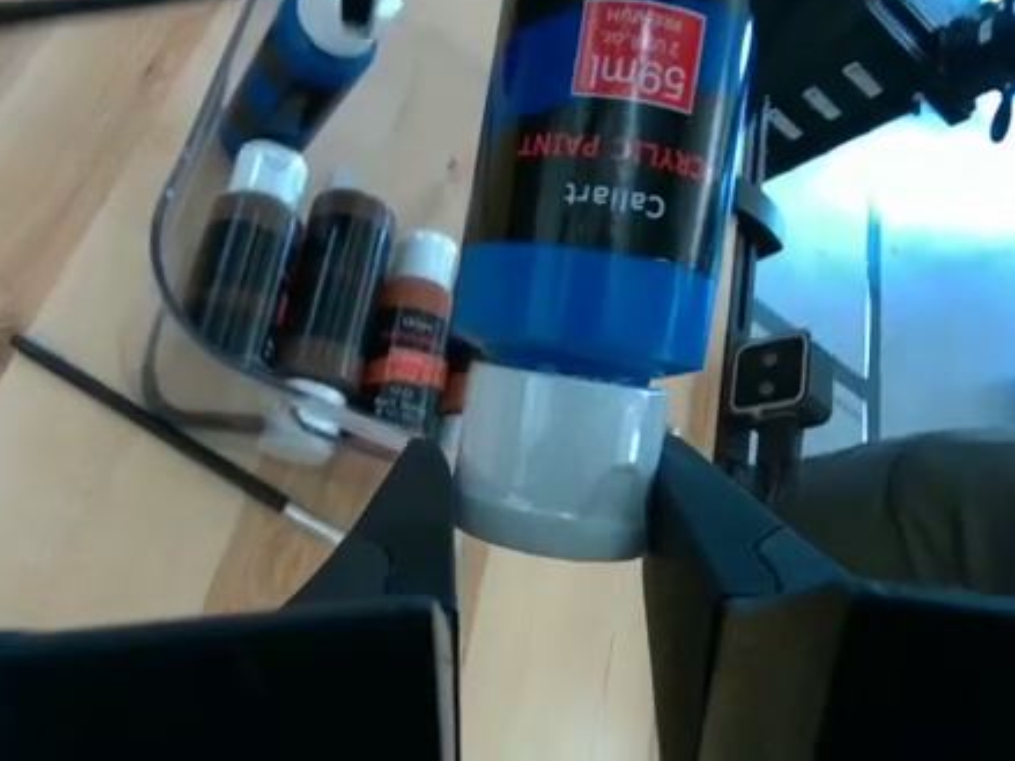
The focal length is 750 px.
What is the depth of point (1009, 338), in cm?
271.8
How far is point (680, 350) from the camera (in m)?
0.091
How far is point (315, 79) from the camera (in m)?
0.246
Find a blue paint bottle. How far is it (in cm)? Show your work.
Pixel: (315, 52)
Endpoints: (264, 35), (353, 84)
Span in the image = sqrt((353 - 264)^2 + (84 - 35)^2) = 102 px
Real span ≈ 3.3 cm
Distance from the camera = focal length * real span / span in the image = 750 * 3.3 / 102 = 24.3 cm
